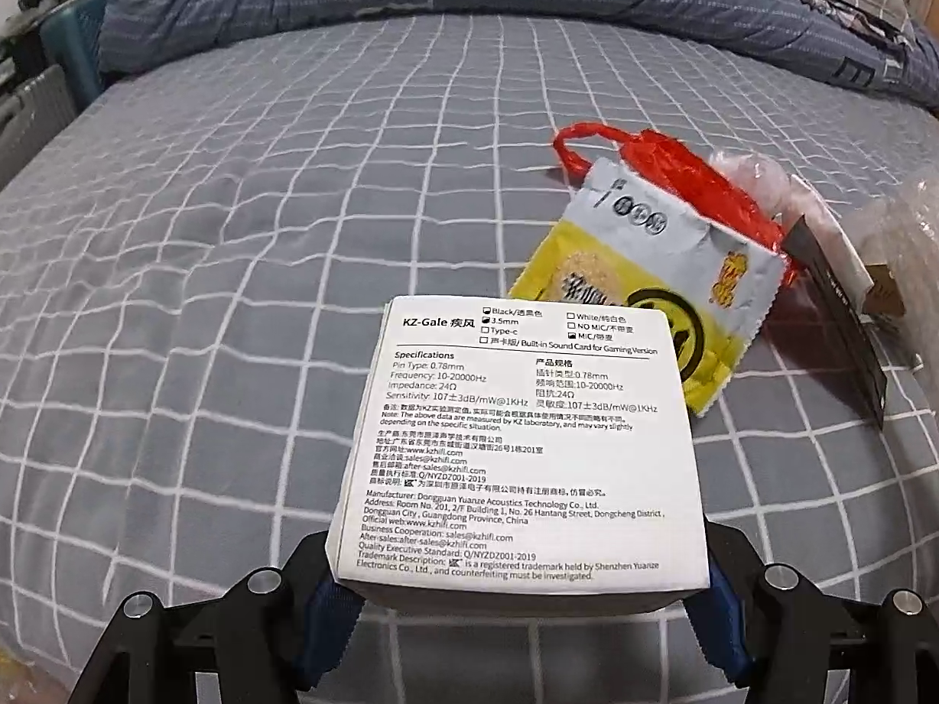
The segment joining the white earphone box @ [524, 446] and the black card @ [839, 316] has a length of 8.1 in.
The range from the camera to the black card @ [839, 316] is 8.0 in.
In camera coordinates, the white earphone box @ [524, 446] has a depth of 3.5 in.
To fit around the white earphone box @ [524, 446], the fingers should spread 2.7 in.
